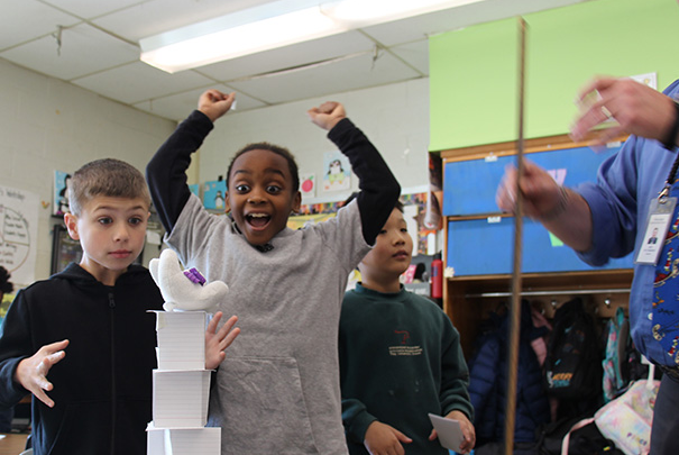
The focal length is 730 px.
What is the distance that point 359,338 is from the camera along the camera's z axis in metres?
2.23

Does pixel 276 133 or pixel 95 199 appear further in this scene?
pixel 276 133

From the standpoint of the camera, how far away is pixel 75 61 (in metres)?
5.09

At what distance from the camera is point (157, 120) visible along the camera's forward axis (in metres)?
6.25

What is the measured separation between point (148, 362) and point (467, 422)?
97 cm

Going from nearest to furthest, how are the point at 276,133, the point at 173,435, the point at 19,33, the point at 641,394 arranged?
1. the point at 173,435
2. the point at 641,394
3. the point at 19,33
4. the point at 276,133

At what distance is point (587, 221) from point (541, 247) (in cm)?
277

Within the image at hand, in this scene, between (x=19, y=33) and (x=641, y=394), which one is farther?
(x=19, y=33)

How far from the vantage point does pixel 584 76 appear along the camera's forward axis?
13.5 feet

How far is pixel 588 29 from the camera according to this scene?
4.14 m

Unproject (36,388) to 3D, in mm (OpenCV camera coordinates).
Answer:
(-593, 314, 1409)

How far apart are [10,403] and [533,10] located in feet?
12.4

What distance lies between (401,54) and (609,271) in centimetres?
198

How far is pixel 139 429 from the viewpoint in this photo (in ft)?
5.39

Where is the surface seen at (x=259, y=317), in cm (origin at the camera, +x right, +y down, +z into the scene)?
(-18, 20, 161)

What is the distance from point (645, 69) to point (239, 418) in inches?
129

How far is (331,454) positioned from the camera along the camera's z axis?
1.55 meters

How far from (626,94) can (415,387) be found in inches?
51.0

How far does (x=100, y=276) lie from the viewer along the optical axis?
6.01 feet

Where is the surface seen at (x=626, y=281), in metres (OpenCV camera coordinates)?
(1.68, 0.32, 4.34)

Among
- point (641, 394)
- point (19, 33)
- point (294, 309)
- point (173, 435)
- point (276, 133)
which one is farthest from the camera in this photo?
point (276, 133)

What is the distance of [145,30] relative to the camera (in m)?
4.67

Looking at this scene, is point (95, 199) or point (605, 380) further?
point (605, 380)
